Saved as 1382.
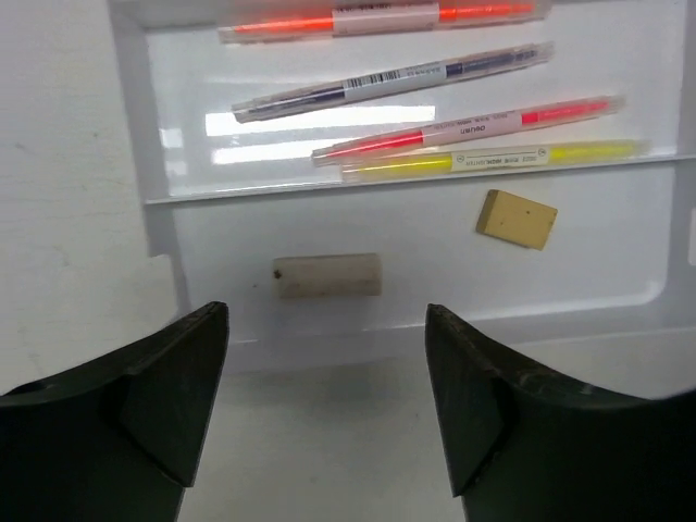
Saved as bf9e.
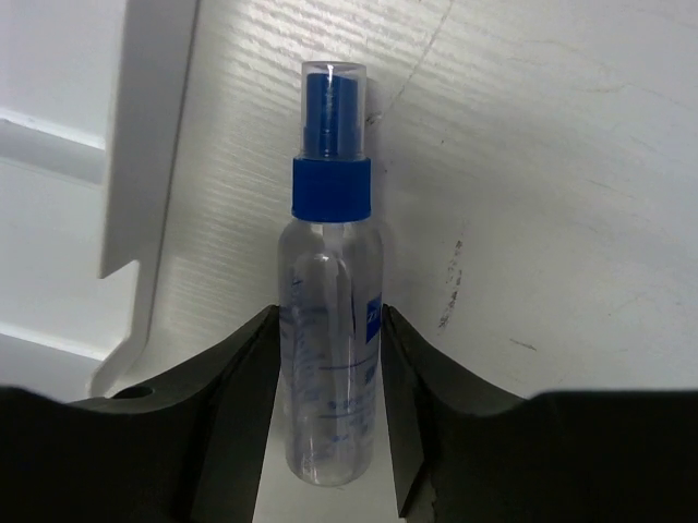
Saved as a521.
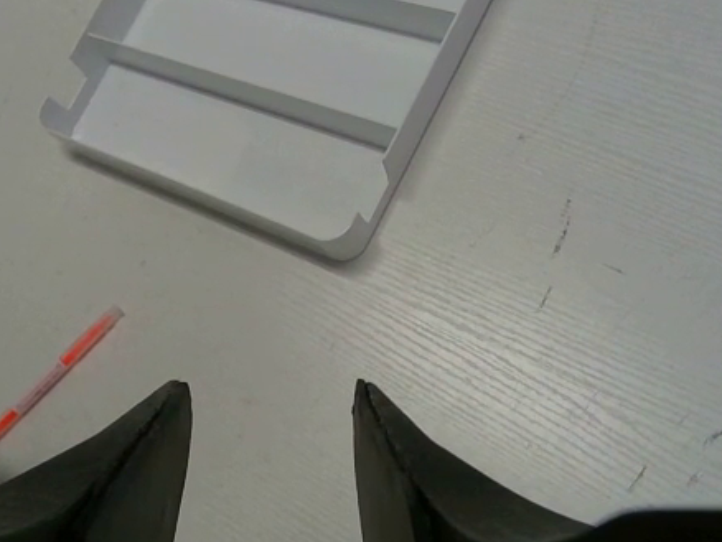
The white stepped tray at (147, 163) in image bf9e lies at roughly 5 in from the camera.
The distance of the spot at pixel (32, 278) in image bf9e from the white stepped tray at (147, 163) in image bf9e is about 3 in.
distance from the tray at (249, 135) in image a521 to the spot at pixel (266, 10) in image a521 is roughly 4 in
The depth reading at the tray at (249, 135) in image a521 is 18 in.
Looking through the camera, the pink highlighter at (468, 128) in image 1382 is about 8 in away.
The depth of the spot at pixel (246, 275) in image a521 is 16 in.
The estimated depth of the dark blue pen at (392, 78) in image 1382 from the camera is 8 in.
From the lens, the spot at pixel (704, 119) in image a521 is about 15 in away.
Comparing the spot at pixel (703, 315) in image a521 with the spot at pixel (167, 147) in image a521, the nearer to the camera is the spot at pixel (703, 315) in image a521.
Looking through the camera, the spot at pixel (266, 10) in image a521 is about 19 in away.
